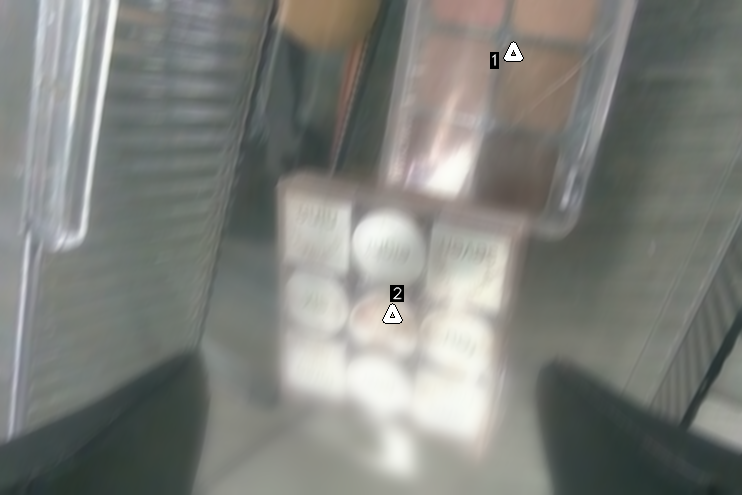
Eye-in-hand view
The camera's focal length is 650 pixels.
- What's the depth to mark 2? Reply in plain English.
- 167 mm.
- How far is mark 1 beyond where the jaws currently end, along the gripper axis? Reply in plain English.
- It's 65 mm.
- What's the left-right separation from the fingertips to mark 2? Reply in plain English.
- 6 mm to the right, approximately.
